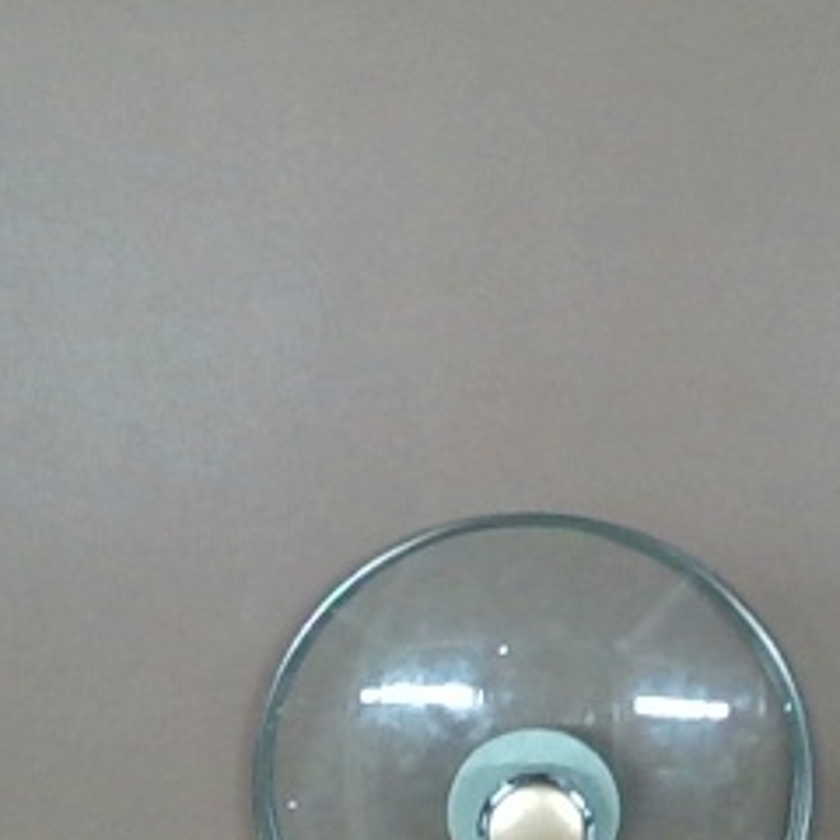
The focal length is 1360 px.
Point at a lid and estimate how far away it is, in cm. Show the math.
Pixel: (533, 736)
Endpoints: (257, 784), (813, 784)
Size in the image = 813 - 257 = 556 px
True size ≈ 24.2 cm
Distance from the camera = focal length × true size / size in the image = 1360 × 24.2 / 556 = 59.2 cm
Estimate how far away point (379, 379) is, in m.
0.573
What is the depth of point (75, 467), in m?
0.580
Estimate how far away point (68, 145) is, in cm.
56.3
